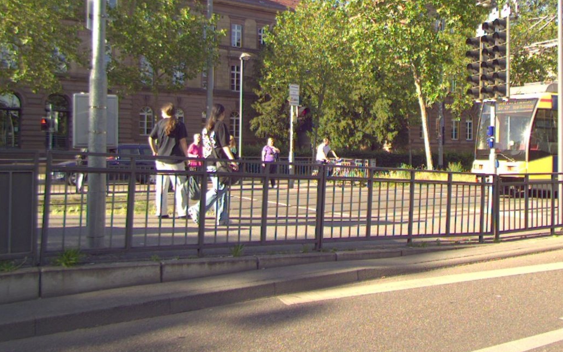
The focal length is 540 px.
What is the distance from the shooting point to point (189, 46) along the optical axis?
83.8 feet

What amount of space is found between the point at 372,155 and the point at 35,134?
2696cm

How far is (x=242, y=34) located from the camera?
5688 centimetres

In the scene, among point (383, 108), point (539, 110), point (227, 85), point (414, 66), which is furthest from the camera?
point (227, 85)

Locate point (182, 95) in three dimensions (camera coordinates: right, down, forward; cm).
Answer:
(-978, -778, 5391)

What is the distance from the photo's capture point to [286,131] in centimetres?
5242

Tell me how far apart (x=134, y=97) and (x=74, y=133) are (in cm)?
4836

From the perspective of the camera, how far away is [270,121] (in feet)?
171

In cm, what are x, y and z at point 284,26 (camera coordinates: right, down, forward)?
(21, -899, 3320)

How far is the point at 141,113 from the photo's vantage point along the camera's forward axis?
55.7 metres

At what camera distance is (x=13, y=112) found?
53.7 meters

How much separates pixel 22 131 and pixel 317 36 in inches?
1032

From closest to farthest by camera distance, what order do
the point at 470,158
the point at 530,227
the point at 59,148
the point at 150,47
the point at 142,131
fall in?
the point at 59,148 < the point at 142,131 < the point at 530,227 < the point at 470,158 < the point at 150,47

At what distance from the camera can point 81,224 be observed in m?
5.09

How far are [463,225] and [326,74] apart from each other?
24.1 meters

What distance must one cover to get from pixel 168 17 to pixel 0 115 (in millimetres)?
33305

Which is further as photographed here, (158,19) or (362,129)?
(362,129)

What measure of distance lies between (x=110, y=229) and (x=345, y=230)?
305 cm

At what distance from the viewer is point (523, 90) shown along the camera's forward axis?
47.2 ft

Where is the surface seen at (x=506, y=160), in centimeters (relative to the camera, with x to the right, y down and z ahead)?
(620, -41, 1431)

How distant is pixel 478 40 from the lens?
11.3m

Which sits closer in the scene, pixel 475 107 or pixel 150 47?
pixel 475 107

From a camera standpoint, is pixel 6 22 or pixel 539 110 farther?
pixel 6 22
